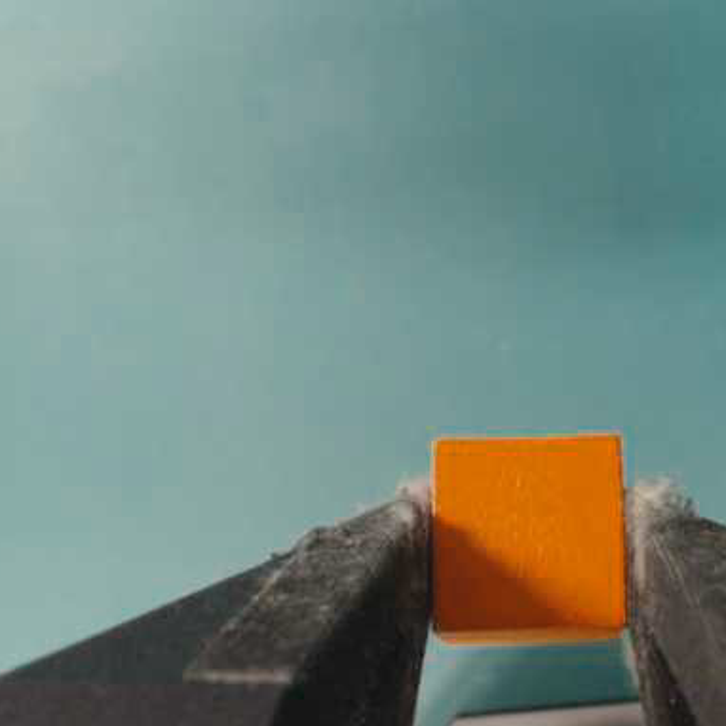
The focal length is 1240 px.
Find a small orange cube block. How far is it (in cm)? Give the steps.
Pixel: (531, 536)
Edges: (433, 541), (627, 537)
Size in pixels = sqrt((627 - 433)**2 + (541 - 537)**2) = 194 px
Real size ~ 2.2 cm
Depth = focal length * real size / size in pixels = 1240 * 2.2 / 194 = 14.1 cm
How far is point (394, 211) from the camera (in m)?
0.33
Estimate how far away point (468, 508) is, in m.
0.14
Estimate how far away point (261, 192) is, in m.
0.34
